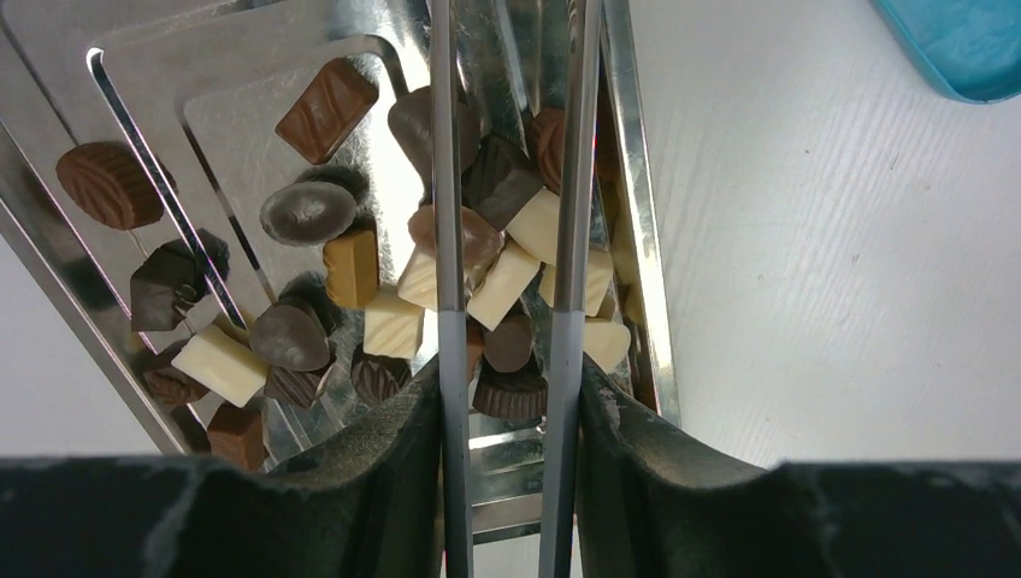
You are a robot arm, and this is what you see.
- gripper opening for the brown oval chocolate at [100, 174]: 3 centimeters
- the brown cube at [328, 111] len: 4 centimeters
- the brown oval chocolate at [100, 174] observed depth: 19 centimeters
